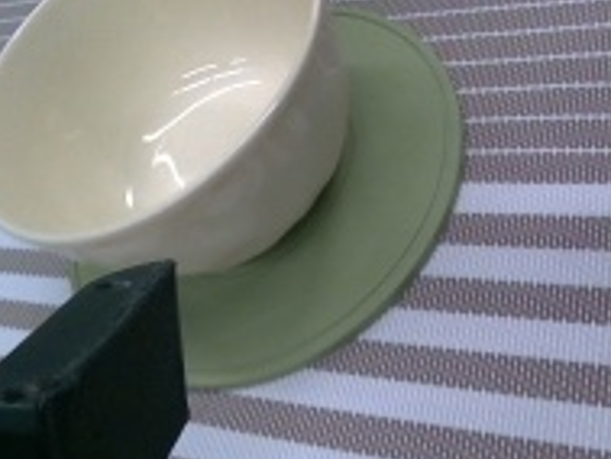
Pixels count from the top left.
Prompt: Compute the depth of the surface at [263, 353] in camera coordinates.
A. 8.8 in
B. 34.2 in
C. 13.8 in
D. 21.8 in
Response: A

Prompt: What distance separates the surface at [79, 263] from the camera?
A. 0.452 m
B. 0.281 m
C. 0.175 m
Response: B

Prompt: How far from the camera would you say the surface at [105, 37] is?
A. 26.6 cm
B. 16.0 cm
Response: A

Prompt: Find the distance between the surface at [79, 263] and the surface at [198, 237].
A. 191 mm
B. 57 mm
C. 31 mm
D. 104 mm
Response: D

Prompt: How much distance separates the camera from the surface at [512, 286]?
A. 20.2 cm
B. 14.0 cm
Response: A

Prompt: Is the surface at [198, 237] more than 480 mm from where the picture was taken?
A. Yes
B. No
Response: B

